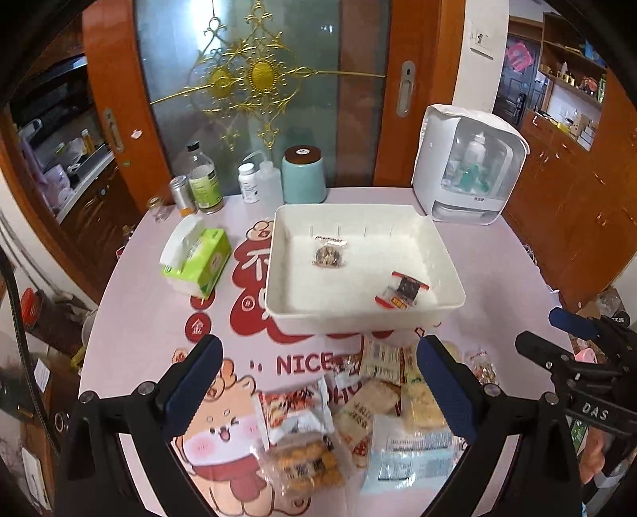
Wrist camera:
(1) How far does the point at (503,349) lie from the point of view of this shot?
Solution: Approximately 14.3 inches
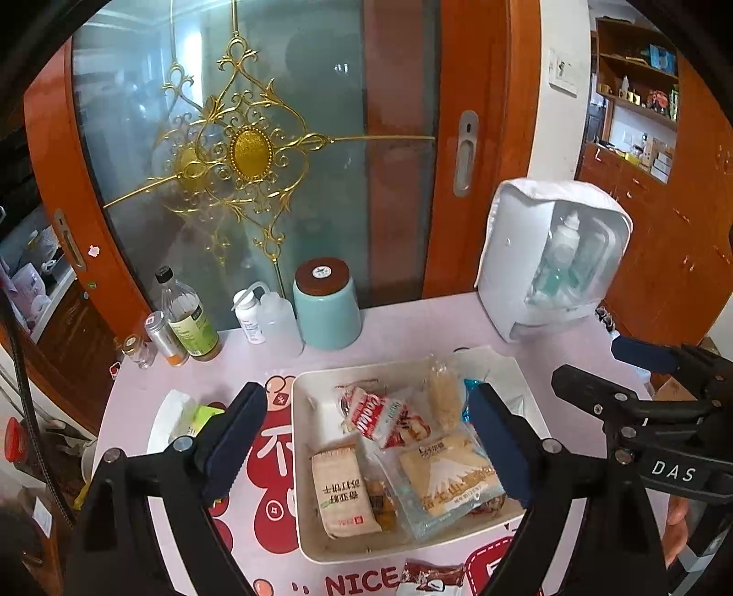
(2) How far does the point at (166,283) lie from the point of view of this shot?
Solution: Approximately 14.6 inches
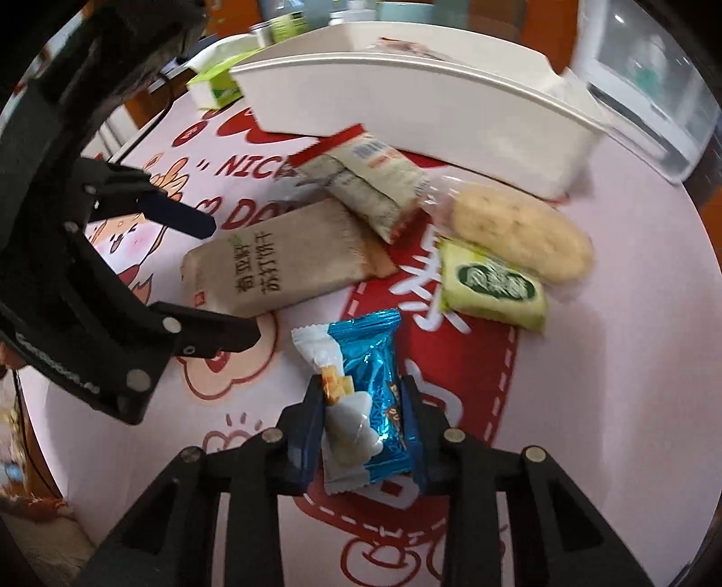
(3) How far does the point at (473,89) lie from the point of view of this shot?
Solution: Approximately 4.7 inches
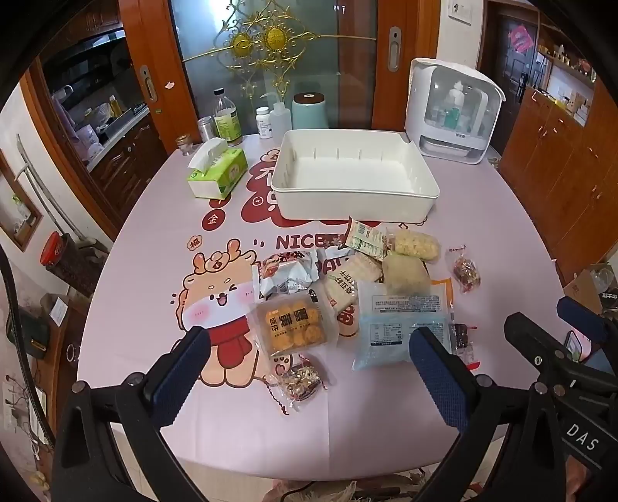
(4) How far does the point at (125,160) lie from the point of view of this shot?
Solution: Approximately 45.4 inches
